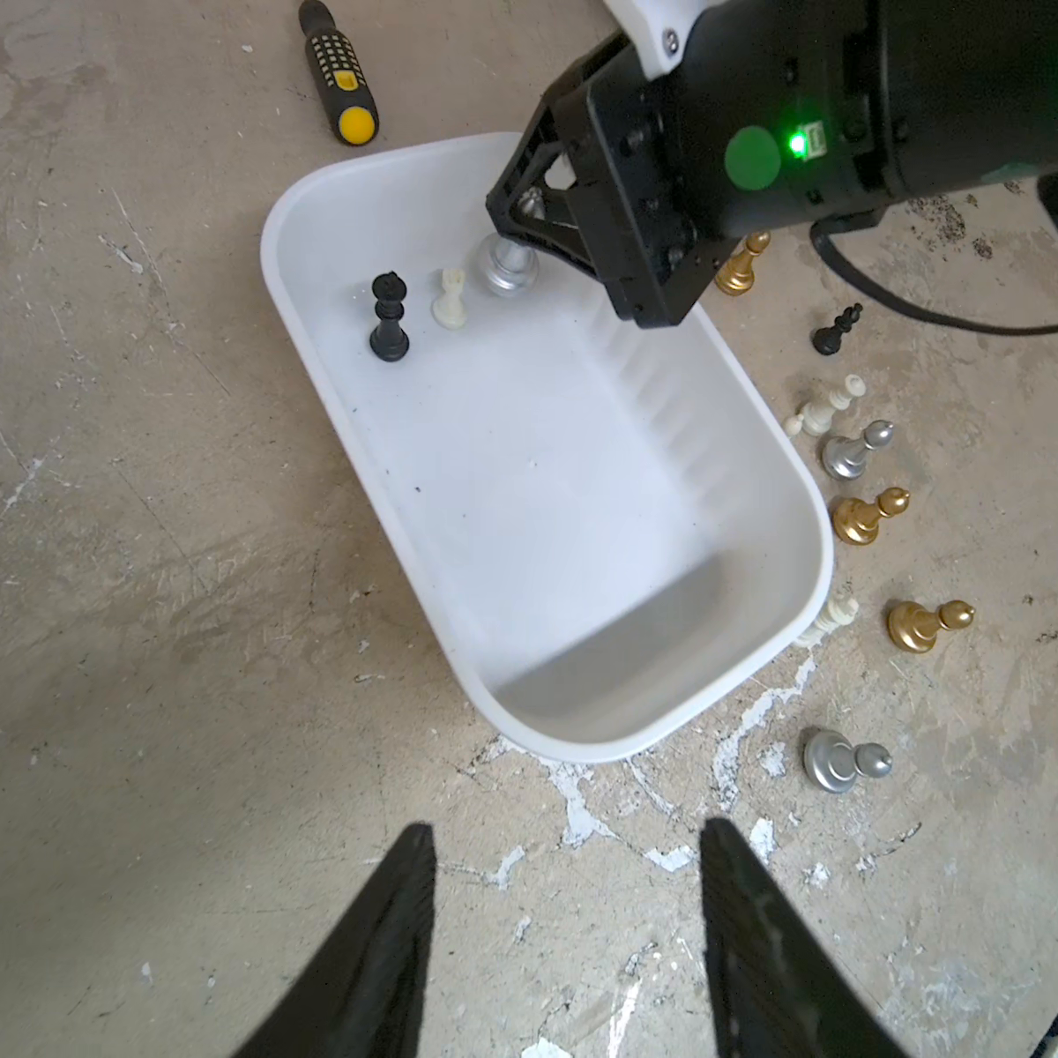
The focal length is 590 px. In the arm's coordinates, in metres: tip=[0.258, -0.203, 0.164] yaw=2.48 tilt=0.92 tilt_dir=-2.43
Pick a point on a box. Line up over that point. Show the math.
Box: at (826, 550)
Where the gripper would land: (475, 826)
Error right in the picture ~ 0.127 m
Error up in the picture ~ 0.094 m
Picture right, in the arm's axes = (cos(yaw), sin(yaw)) = (cos(2.48), sin(2.48)) = (-0.789, 0.614)
Picture up, in the arm's axes = (-sin(yaw), cos(yaw)) = (-0.614, -0.789)
Move = error right * picture right + error up * picture up = 0.127 * (-0.789, 0.614) + 0.094 * (-0.614, -0.789) = (-0.158, 0.004) m
Target = tip + move = (0.258, -0.203) + (-0.158, 0.004) = (0.100, -0.199) m
Length of the move = sqrt((-0.158)**2 + 0.004**2) = 0.158 m
Lined up before moving (within 0.02 m)? 0.158 >= 0.02, so no
